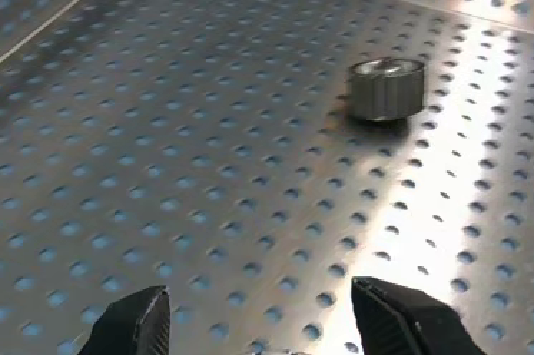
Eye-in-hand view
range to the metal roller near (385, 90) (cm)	26.7
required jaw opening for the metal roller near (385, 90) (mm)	36
